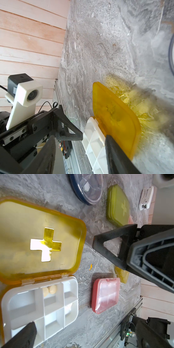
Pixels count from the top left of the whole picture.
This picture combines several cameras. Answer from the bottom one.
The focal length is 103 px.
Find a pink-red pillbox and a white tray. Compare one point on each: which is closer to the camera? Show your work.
Pink-red pillbox: pixel (105, 294), depth ≈ 21.6 cm
White tray: pixel (39, 305), depth ≈ 11.7 cm
Compare the depths: 11.7 < 21.6
Closer to the camera: white tray
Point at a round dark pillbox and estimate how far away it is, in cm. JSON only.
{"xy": [87, 186], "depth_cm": 15.4}
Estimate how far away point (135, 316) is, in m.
0.450
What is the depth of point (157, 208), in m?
0.125
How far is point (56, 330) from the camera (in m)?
0.132
